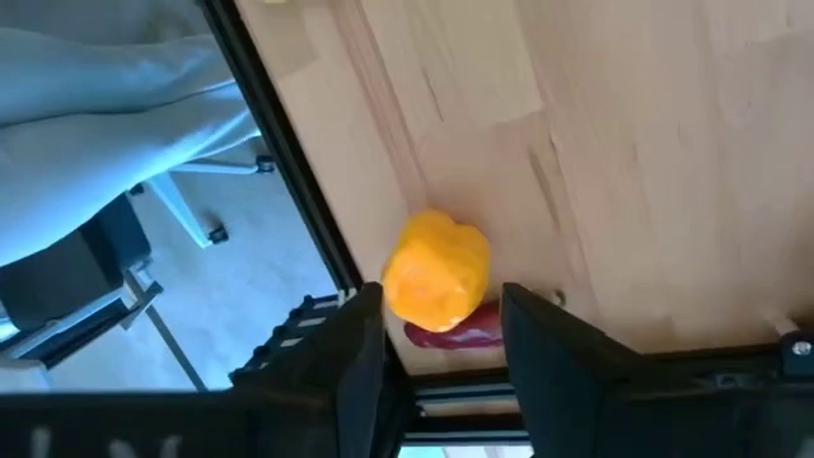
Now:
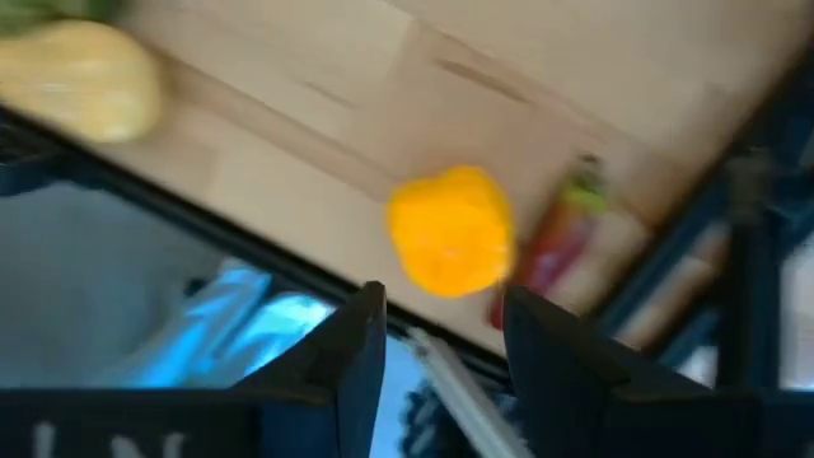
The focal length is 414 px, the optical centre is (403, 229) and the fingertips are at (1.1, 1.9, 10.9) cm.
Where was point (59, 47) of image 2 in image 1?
out of view
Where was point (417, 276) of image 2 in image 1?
[389, 285]
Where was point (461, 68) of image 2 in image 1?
[539, 167]
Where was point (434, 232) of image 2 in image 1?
[423, 272]
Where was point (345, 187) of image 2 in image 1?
[390, 173]
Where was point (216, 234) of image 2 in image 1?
[267, 116]
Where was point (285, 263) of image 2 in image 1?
[305, 187]
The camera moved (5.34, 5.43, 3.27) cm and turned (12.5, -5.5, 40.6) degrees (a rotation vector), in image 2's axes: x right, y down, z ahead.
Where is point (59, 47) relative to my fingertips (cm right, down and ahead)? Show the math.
Same point in image 1: out of view, so can't triangulate
Estimated depth ≈ 22.9 cm
Right of the camera ≈ -19.3 cm
Down from the camera ≈ -10.2 cm
Offset = (right, down, depth) − fingertips = (-19.3, -10.2, 22.9) − (1.1, 1.9, 10.9) = (-20.4, -12.1, 12.0) cm
If I closed now, would that point be between the fingertips? no
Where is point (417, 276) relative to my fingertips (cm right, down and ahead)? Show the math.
Same point in image 1: (389, 285)
Lens distortion: small
Without the rotation = (389, 285) rotated by (-12.5, 5.5, -40.6) degrees = (500, 355)
Parallax in x = 500 − 417 = 83 px
Pixels from centre = 500 − 403 = 97 px
Depth = (focal length × move right − pixels from centre × move ahead) ÷ parallax = (414 × 5.34 − 97 × 3.27) ÷ 83 = (2210.76 − 317.19) ÷ 83 = 1893.57 ÷ 83 = 22.8 cm
Right of the camera = (x − centre x) × depth ÷ focal length = (417 − 403) × 22.8 ÷ 414 = 0.8 cm
Down from the camera = (y − centre y) × depth ÷ focal length = (276 − 229) × 22.8 ÷ 414 = 2.6 cm
Offset = (right, down, depth) − fingertips = (0.8, 2.6, 22.8) − (1.1, 1.9, 10.9) = (-0.3, 0.7, 11.9) cm
If I closed now, would that point be between the fingertips? no
